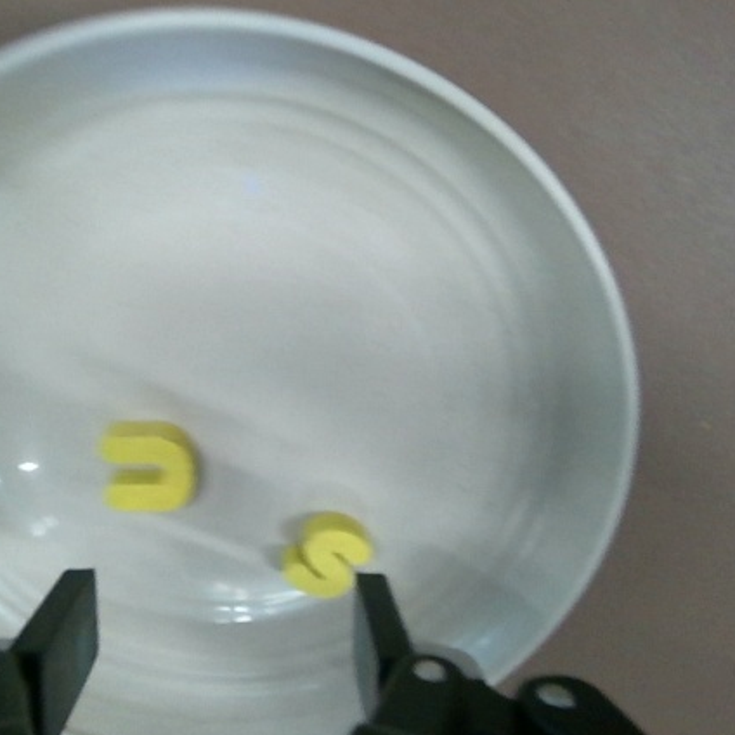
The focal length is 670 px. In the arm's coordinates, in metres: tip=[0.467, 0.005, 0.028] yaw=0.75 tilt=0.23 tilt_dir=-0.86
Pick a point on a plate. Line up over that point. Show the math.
Plate: pixel (243, 229)
Where the gripper would land: (234, 539)
Error right in the image ~ 0.005 m
Error up in the image ~ 0.087 m
Image right, in the arm's axes = (cos(yaw), sin(yaw)) = (cos(0.75), sin(0.75)) = (0.732, 0.682)
Image up, in the arm's axes = (-sin(yaw), cos(yaw)) = (-0.682, 0.732)
Move = error right * image right + error up * image up = 0.005 * (0.732, 0.682) + 0.087 * (-0.682, 0.732) = (-0.056, 0.067) m
Goal = tip + move = (0.467, 0.005) + (-0.056, 0.067) = (0.411, 0.072) m
Distance to move = sqrt((-0.056)**2 + 0.067**2) = 0.087 m
Lined up before moving (within 0.02 m)? 0.087 >= 0.02, so no
